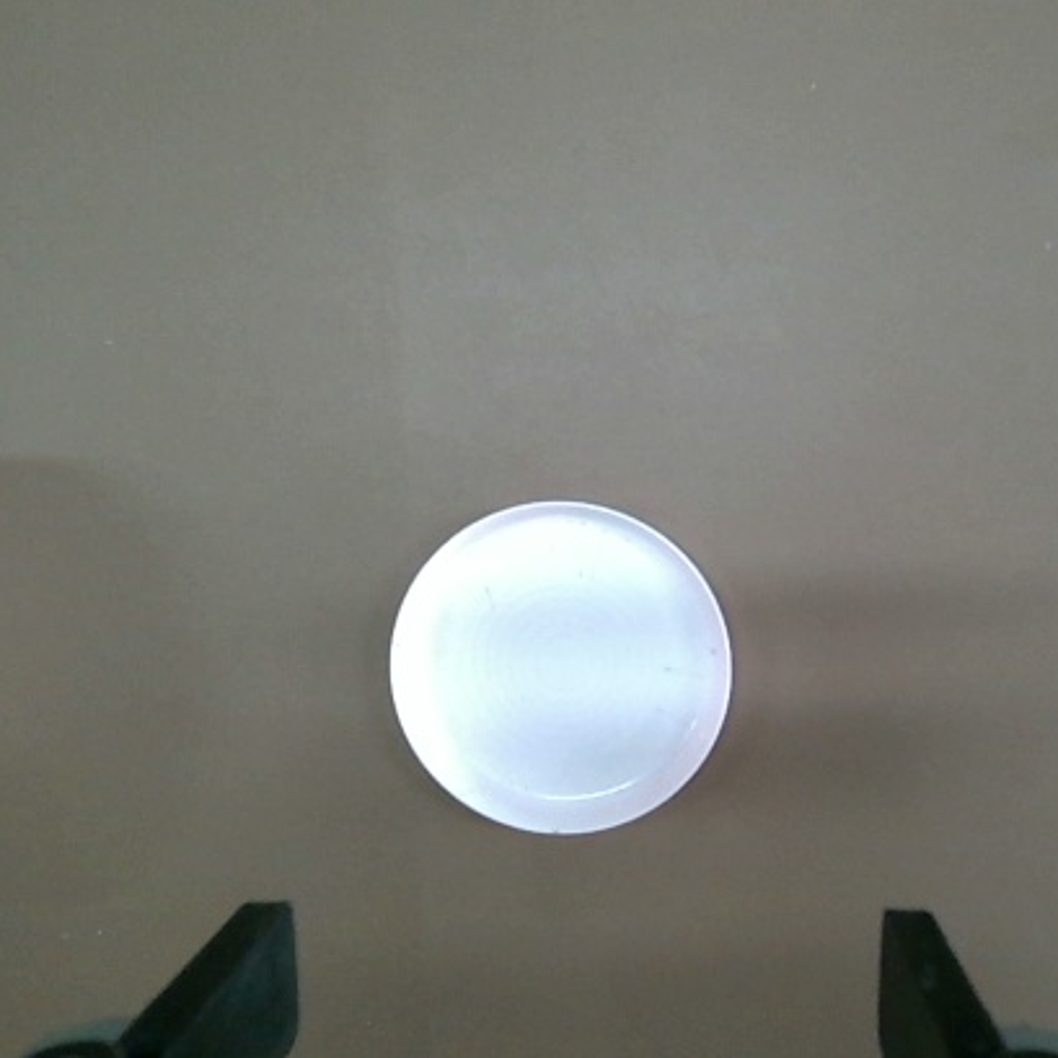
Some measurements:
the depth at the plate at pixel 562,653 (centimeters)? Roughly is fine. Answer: 56 cm
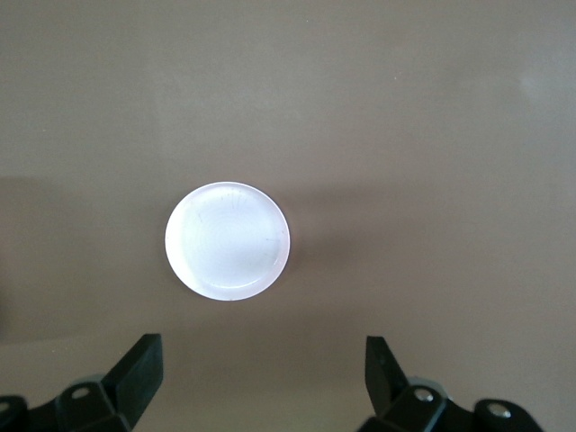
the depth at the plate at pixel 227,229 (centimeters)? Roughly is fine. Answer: 53 cm
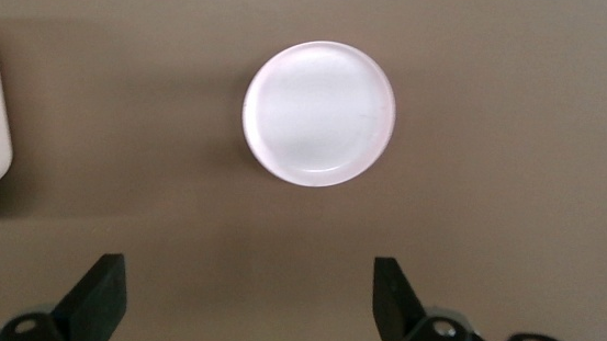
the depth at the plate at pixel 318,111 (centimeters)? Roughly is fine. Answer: 54 cm
